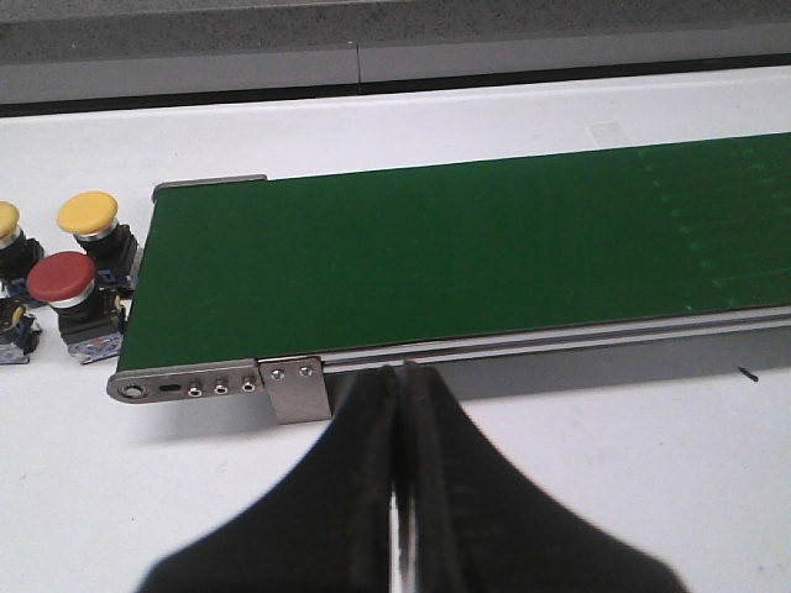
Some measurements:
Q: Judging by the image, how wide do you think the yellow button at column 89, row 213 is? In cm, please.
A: 3.7 cm
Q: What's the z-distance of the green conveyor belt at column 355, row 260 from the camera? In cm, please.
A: 37.8 cm
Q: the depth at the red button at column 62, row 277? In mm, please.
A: 366 mm
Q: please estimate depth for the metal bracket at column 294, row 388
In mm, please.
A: 352 mm
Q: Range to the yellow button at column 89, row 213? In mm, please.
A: 403 mm
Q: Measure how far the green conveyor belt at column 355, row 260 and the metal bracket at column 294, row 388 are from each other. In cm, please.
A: 8.6 cm
